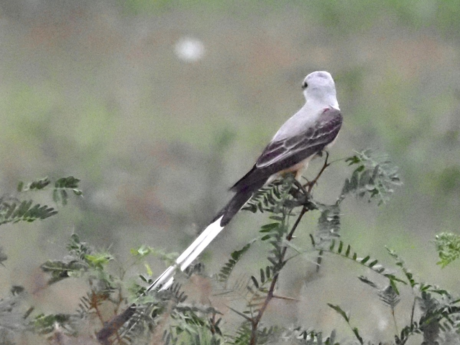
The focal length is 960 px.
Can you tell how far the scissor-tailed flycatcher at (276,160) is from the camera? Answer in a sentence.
The scissor-tailed flycatcher at (276,160) appears at a camera distance of 78.7 cm.
